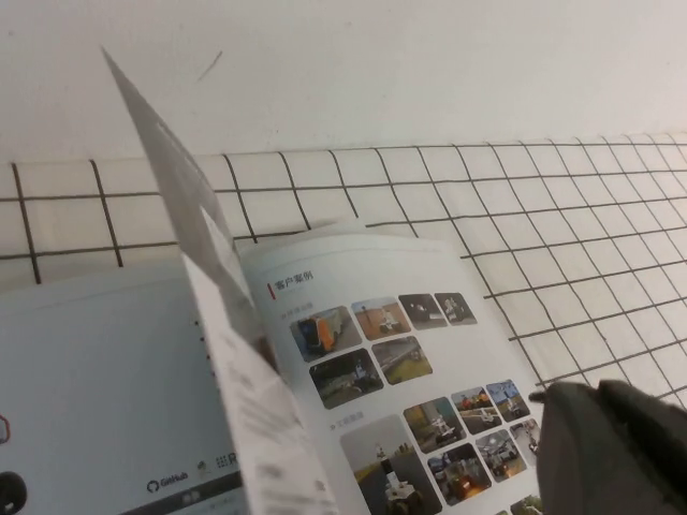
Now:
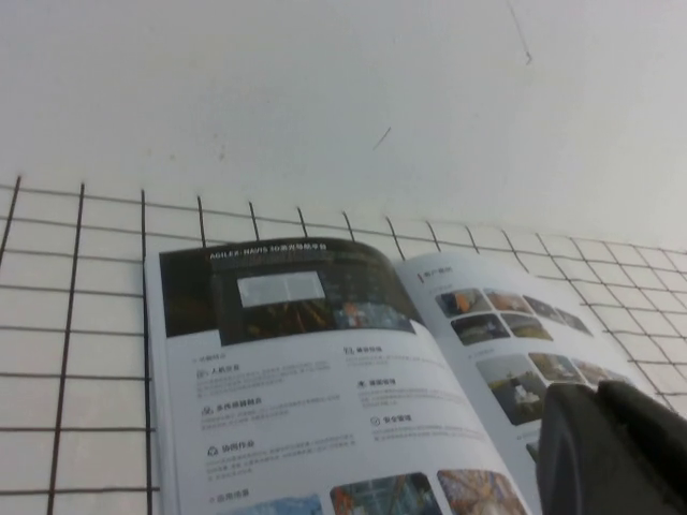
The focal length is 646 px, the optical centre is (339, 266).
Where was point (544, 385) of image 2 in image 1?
[421, 465]
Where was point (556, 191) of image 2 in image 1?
[445, 102]
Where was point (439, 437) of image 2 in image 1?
out of view
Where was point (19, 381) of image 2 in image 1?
out of view
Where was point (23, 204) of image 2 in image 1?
out of view
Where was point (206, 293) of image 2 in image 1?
out of view
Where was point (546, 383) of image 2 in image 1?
[424, 461]
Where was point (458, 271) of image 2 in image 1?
[321, 278]
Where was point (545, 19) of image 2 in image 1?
out of view
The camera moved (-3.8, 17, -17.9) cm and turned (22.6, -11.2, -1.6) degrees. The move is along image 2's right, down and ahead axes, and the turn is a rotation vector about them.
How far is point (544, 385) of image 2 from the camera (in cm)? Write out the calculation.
Match in image 1: (421, 465)
Lens distortion: small
Corrected for the turn = (421, 465) rotated by (-22.6, 11.2, 1.6) degrees = (583, 831)
Shift in y = 831 − 385 = 446 px
Pixels from centre = 831 − 266 = 565 px
Depth = (focal length × move down − pixels from centre × move ahead) ÷ shift = (646 × 17 − 565 × (-17.9)) ÷ 446 = (10982 − (-10113.5)) ÷ 446 = 21095.5 ÷ 446 = 47.3 cm
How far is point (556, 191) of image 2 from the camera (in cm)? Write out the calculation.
Match in image 1: (445, 102)
Lens distortion: small
Corrected for the turn = (445, 102) rotated by (-22.6, 11.2, 1.6) degrees = (580, 365)
Shift in y = 365 − 191 = 174 px
Pixels from centre = 365 − 266 = 99 px
Depth = (focal length × move down − pixels from centre × move ahead) ÷ shift = (646 × 17 − 99 × (-17.9)) ÷ 174 = (10982 − (-1772.1)) ÷ 174 = 12754.1 ÷ 174 = 73.3 cm
